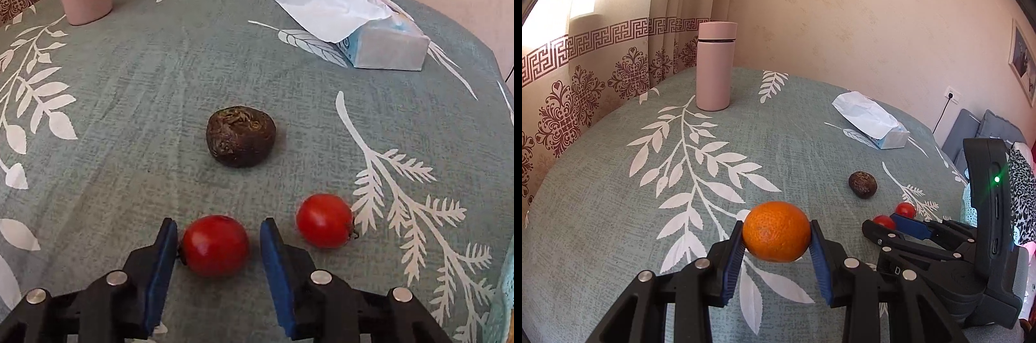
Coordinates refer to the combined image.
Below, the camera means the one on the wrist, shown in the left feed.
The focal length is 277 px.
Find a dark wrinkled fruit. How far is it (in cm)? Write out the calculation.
Location: (241, 136)
Opposite edges: (205, 136), (276, 136)
Size in pixels = 276 - 205 = 71 px
Actual size ≈ 4.0 cm
Depth = focal length · actual size / size in pixels = 277 · 4.0 / 71 = 15.6 cm
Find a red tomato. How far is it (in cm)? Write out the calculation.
Location: (216, 245)
Opposite edges: (180, 246), (249, 246)
Size in pixels = 249 - 180 = 69 px
Actual size ≈ 2.9 cm
Depth = focal length · actual size / size in pixels = 277 · 2.9 / 69 = 11.6 cm
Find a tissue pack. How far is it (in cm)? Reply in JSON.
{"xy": [345, 14], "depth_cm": 18.9}
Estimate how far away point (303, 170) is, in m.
0.15
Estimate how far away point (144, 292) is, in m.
0.07
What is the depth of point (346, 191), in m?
0.14
